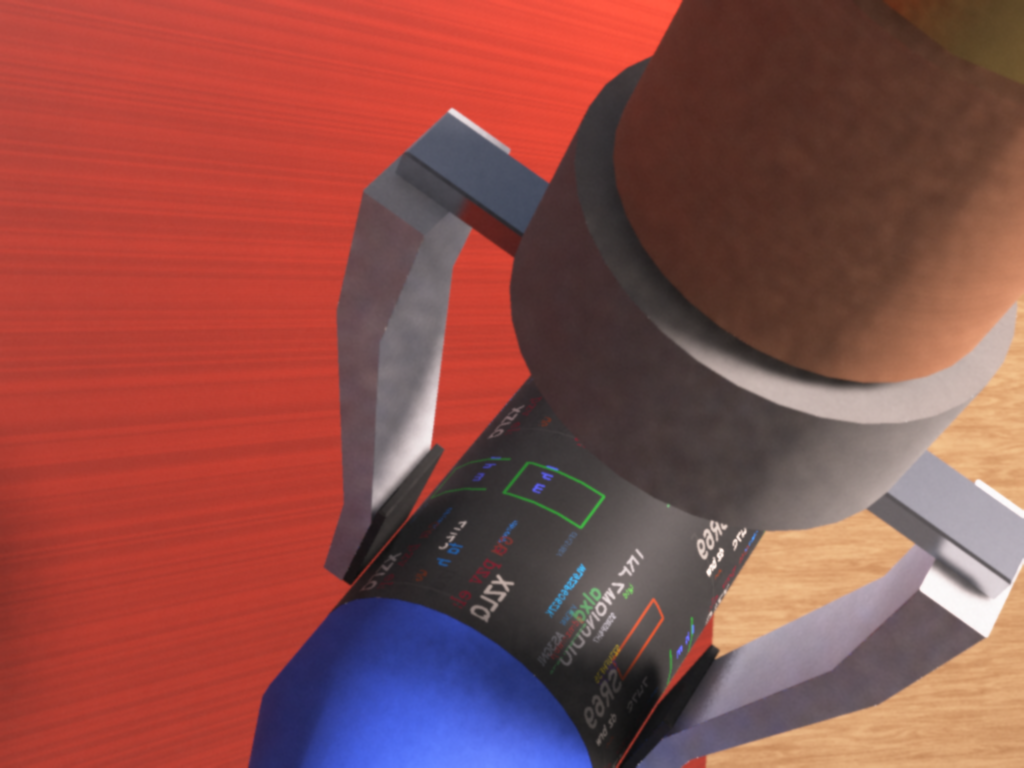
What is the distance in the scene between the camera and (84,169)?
1.984ft

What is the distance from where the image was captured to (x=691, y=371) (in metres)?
0.242

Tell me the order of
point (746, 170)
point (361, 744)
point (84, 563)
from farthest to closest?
point (84, 563), point (361, 744), point (746, 170)

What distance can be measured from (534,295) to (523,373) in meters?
0.589

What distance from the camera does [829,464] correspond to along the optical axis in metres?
0.251

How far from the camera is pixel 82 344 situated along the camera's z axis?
2.002ft

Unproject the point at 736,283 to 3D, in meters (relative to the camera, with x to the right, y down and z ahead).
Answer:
(0.030, -0.014, 0.234)

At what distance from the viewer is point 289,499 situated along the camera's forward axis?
2.333 feet

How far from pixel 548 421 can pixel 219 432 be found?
0.316 m

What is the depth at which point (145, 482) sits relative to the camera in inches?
25.25

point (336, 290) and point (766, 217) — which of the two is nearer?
point (766, 217)

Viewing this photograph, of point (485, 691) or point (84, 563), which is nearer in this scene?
point (485, 691)

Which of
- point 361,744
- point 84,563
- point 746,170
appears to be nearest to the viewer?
point 746,170

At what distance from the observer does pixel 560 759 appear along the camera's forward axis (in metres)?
0.335

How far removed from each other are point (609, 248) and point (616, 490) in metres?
0.127

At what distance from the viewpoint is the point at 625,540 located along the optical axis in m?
0.360

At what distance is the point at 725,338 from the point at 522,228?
5.4cm

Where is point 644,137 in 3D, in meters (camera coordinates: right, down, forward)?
(0.018, -0.034, 0.242)

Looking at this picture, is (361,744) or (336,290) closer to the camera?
(361,744)

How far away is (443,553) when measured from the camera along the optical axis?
352 millimetres

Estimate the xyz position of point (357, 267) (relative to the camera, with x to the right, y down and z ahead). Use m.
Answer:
(-0.027, -0.020, 0.301)

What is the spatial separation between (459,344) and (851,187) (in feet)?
1.947

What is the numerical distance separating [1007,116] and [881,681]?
125mm
